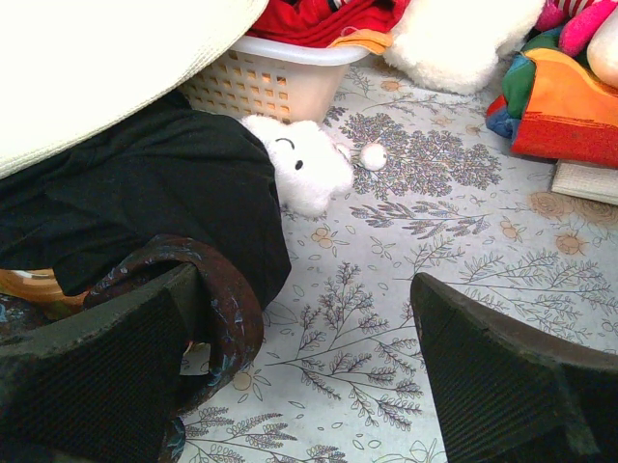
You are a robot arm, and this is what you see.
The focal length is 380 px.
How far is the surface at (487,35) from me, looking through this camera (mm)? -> 333 mm.
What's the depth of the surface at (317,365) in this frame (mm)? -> 221 mm.
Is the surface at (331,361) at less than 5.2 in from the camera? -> No.
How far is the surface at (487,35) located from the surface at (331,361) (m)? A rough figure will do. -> 0.31 m.
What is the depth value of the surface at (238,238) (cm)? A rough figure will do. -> 19 cm.
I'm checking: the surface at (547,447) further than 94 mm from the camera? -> No.
